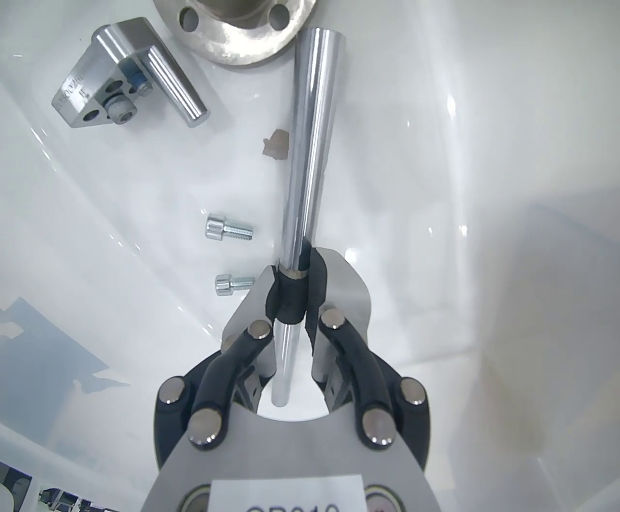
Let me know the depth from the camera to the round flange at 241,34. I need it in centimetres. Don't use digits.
seven centimetres
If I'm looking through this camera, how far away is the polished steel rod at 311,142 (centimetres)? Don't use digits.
nine centimetres
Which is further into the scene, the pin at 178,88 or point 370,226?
point 370,226
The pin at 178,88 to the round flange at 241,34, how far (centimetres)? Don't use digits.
three centimetres
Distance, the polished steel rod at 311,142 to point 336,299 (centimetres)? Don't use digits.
six centimetres
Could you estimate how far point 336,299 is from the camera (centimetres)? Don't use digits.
nine centimetres
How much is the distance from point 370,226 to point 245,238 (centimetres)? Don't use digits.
seven centimetres
